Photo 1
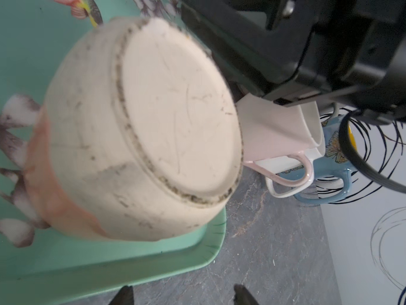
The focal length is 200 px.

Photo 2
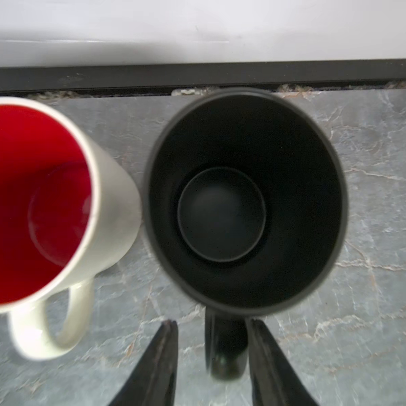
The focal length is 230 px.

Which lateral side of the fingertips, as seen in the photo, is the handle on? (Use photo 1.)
right

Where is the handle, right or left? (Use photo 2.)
left

